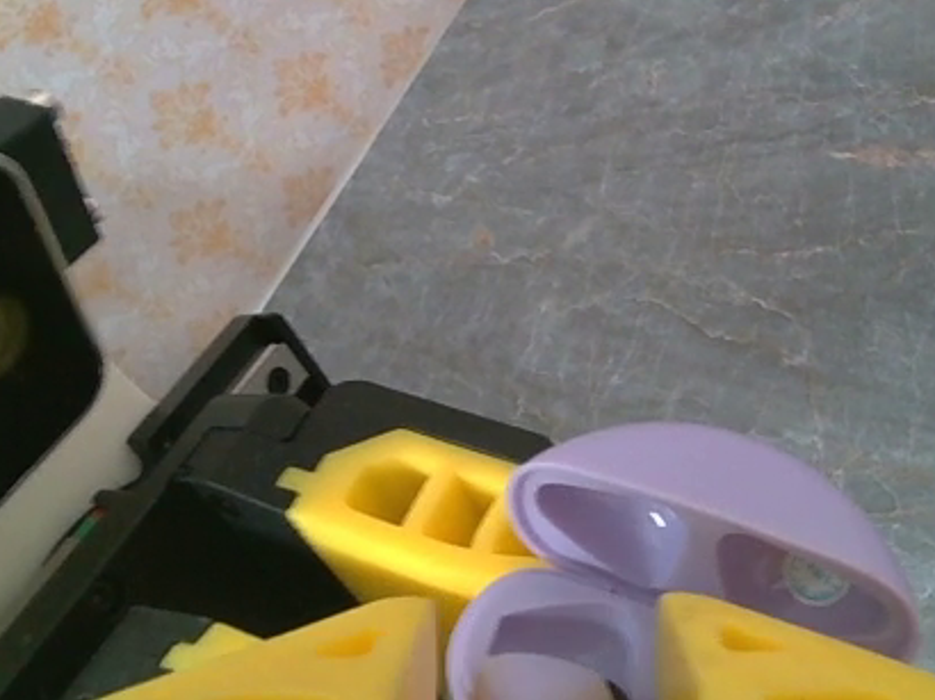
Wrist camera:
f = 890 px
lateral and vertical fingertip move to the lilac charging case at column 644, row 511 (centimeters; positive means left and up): -1.0, 1.0
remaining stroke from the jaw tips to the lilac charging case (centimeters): 0.7
